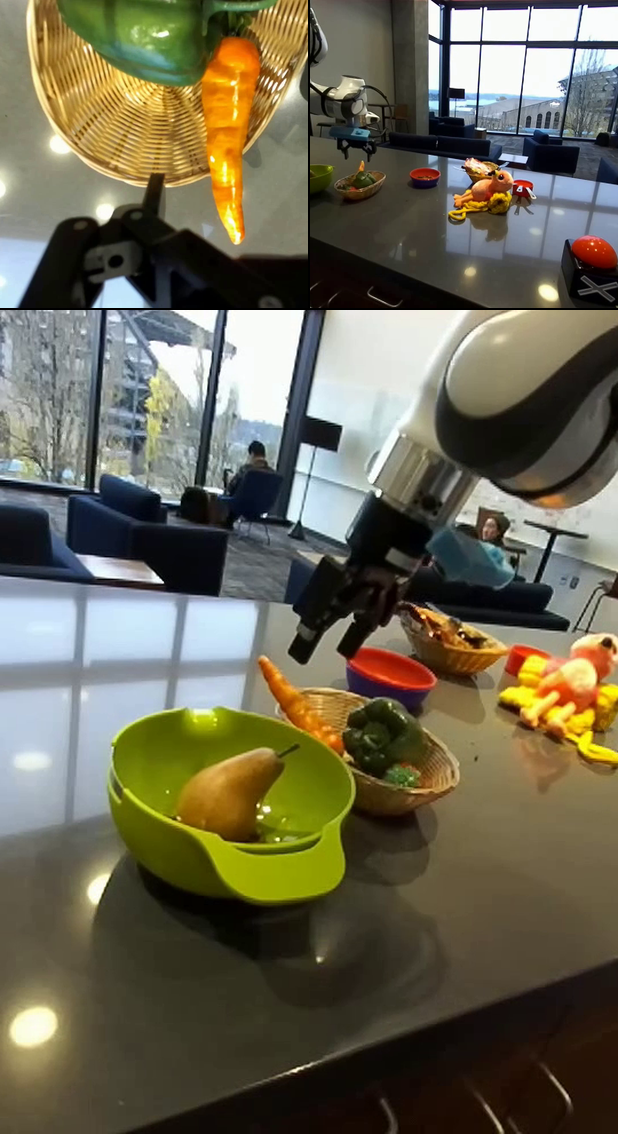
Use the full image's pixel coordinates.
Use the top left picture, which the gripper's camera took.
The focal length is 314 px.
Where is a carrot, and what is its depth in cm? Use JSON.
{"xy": [228, 132], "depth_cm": 21.2}
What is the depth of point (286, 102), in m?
0.28
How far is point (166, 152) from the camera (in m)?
0.25
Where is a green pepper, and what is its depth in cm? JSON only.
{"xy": [141, 42], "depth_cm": 15.4}
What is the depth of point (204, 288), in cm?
7.9
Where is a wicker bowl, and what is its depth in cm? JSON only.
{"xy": [124, 123], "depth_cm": 25.1}
